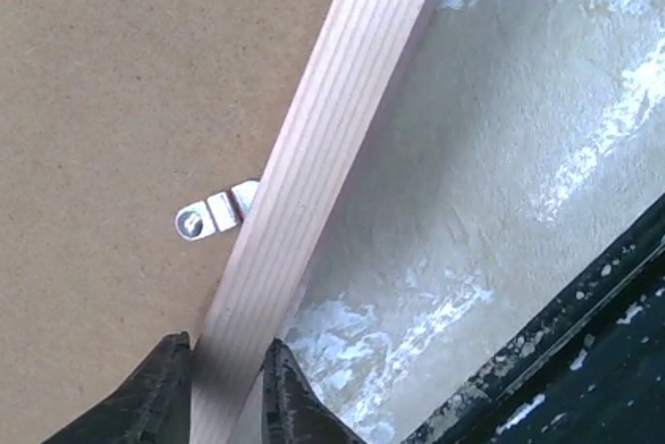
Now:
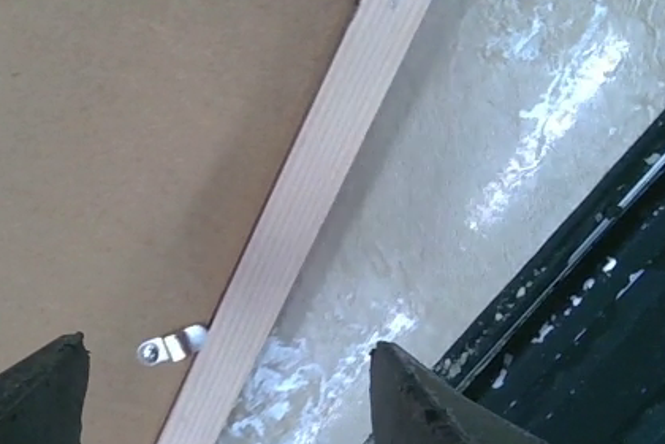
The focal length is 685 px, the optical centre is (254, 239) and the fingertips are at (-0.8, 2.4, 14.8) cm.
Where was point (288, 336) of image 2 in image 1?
[356, 303]
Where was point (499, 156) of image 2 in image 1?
[596, 119]
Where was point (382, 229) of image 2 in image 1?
[461, 192]
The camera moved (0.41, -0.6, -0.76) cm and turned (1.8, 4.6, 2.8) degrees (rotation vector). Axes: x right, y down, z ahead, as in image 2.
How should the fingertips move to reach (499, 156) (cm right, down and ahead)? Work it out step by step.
In image 1: (596, 119)
Lens distortion: small
With the camera's turn undone = (596, 119) rotated by (-1.8, -4.6, -2.8) degrees = (523, 130)
Shift in y = 130 - 156 = -26 px
Pixels from centre = 130 - 239 = -109 px
Depth = (focal length * move down - pixels from centre * move ahead) / shift = (685 * (-0.6) - (-109) * (-0.76)) / (-26) = (-411 - 82.84) / (-26) = -493.84 / (-26) = 19.0 cm
Right of the camera = (x - centre x) * depth / focal length = (499 - 254) * 19.0 / 685 = 6.8 cm
Down from the camera = (y - centre y) * depth / focal length = (156 - 239) * 19.0 / 685 = -2.3 cm
Offset = (right, down, depth) - fingertips = (6.8, -2.3, 19.0) - (-0.8, 2.4, 14.8) = (7.6, -4.7, 4.2) cm
Would closing now pinch that exact spot? no
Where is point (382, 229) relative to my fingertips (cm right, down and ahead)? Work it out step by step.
In image 1: (461, 192)
Lens distortion: small
With the camera's turn undone = (461, 192) rotated by (-1.8, -4.6, -2.8) degrees = (400, 206)
Shift in y = 206 - 229 = -23 px
Pixels from centre = 206 - 239 = -33 px
Depth = (focal length * move down - pixels from centre * move ahead) / shift = (685 * (-0.6) - (-33) * (-0.76)) / (-23) = (-411 - 25.08) / (-23) = -436.08 / (-23) = 19.0 cm
Right of the camera = (x - centre x) * depth / focal length = (382 - 254) * 19.0 / 685 = 3.6 cm
Down from the camera = (y - centre y) * depth / focal length = (229 - 239) * 19.0 / 685 = -0.3 cm
Offset = (right, down, depth) - fingertips = (3.6, -0.3, 19.0) - (-0.8, 2.4, 14.8) = (4.4, -2.7, 4.2) cm
Would closing now pinch that exact spot? no
